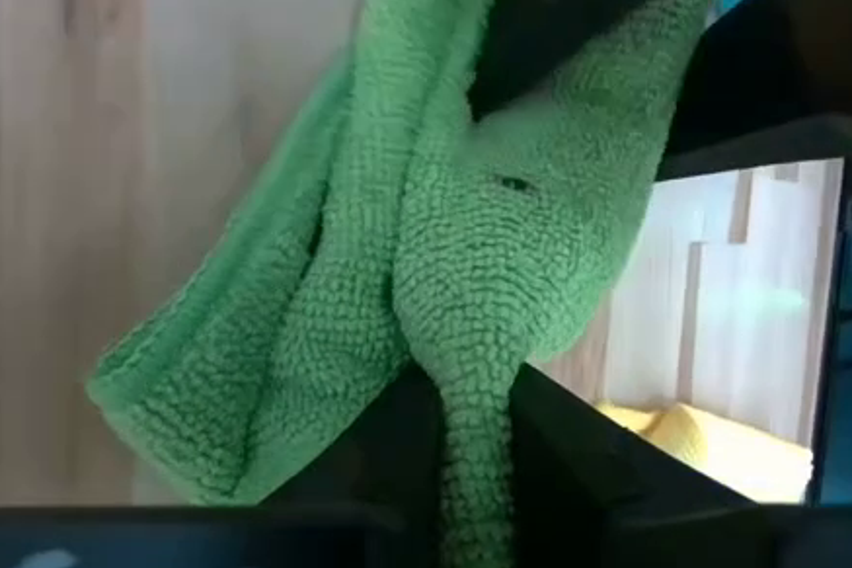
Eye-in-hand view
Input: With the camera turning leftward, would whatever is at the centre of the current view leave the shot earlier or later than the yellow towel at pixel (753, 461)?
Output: later
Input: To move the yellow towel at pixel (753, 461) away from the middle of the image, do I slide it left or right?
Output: right
